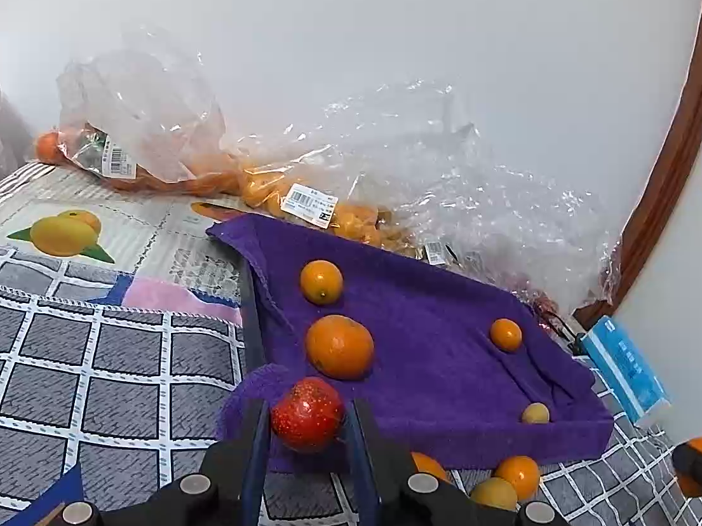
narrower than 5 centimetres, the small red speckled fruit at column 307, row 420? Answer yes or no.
yes
